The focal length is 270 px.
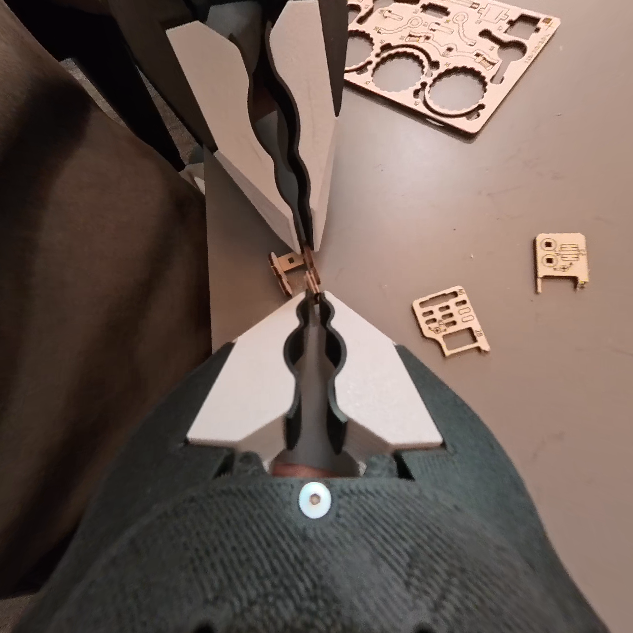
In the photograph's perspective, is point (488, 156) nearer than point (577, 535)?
No

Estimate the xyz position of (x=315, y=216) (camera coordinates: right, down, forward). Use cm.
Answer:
(-0.1, -5.3, 14.1)

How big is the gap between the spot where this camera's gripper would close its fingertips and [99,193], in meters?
0.152

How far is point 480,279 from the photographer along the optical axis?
0.148 m

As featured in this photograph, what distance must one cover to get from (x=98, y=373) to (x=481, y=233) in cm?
23.1

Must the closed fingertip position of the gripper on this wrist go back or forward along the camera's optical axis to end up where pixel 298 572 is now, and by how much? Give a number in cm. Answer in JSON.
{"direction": "back", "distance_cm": 11.1}

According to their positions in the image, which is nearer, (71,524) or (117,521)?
(117,521)

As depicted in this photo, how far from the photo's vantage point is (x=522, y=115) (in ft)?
0.525

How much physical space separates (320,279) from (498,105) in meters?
0.153

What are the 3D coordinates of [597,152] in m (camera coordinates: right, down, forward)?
(0.156, -0.091, 0.148)

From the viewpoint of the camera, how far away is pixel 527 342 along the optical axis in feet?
0.453

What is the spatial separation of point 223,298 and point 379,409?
0.136 meters

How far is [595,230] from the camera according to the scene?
14.1 cm

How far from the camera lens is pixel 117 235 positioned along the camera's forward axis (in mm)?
166

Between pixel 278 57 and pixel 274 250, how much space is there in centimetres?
9.2

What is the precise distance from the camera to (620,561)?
116 mm

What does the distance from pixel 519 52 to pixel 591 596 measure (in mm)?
293

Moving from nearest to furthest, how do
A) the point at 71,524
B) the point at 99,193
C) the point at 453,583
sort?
the point at 453,583
the point at 71,524
the point at 99,193

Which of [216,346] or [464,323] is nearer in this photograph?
[464,323]

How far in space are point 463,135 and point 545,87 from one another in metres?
0.053

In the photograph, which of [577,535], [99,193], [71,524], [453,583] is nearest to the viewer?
[453,583]

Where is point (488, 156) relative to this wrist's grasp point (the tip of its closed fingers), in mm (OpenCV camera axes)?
(103, -82, 7)

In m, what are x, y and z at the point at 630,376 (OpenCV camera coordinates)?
(0.150, 0.029, 0.127)

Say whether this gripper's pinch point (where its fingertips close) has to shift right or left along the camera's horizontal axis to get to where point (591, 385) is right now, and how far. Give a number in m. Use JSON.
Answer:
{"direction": "right", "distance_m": 0.134}

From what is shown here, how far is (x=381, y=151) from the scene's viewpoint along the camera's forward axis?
0.570ft

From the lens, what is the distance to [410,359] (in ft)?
0.289

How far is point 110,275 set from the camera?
6.23 inches
